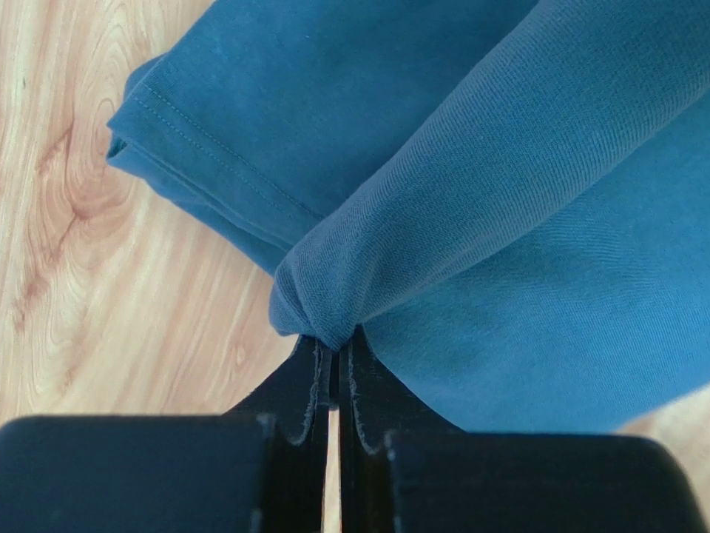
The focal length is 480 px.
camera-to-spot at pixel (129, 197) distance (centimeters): 23.5
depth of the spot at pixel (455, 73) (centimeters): 18.8
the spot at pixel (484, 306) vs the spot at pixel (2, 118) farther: spot at pixel (2, 118)
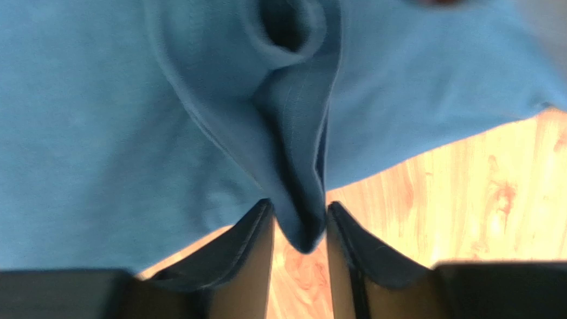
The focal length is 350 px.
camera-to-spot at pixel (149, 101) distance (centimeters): 15.5
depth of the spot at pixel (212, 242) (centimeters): 10.0
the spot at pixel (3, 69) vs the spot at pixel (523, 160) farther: spot at pixel (523, 160)
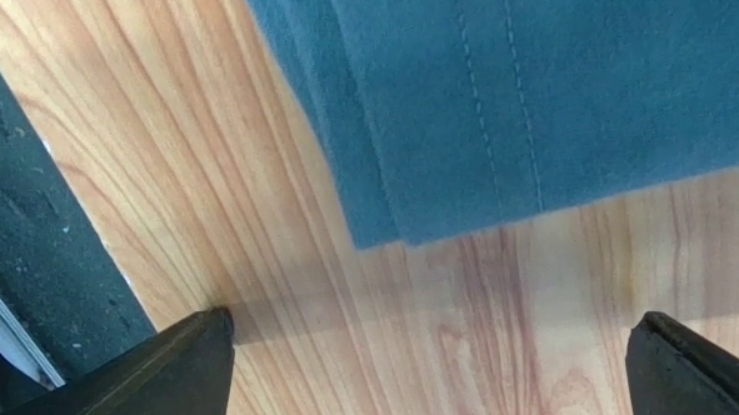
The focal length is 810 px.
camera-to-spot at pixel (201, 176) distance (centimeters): 13.1
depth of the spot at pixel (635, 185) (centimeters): 13.0
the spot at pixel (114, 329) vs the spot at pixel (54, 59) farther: spot at pixel (114, 329)
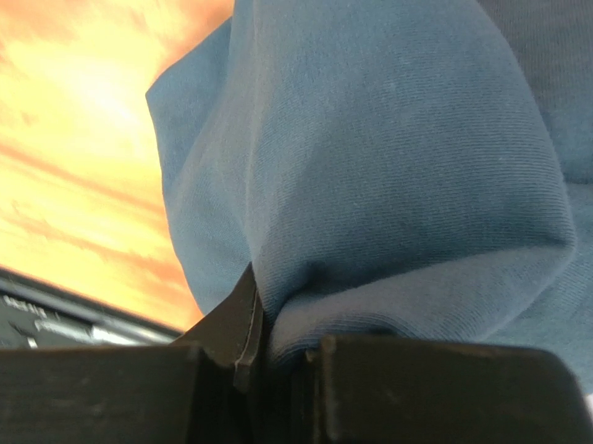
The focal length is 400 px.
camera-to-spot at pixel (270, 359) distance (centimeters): 7.3
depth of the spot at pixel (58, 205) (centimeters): 32.6
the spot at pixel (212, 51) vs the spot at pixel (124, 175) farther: spot at pixel (124, 175)
